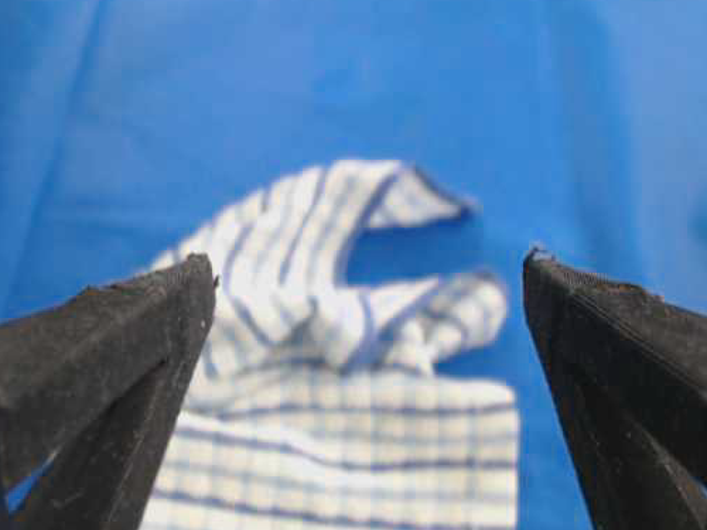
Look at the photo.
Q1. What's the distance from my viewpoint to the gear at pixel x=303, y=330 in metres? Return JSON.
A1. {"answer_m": null}

